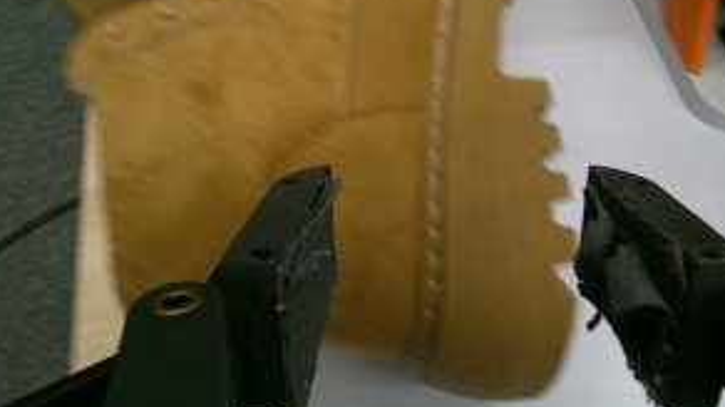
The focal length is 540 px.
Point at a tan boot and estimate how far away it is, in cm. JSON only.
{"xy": [281, 70], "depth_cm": 16.7}
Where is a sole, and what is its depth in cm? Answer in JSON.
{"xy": [497, 299], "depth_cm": 15.5}
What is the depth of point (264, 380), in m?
0.075
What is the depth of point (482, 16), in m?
0.187
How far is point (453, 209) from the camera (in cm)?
16.0
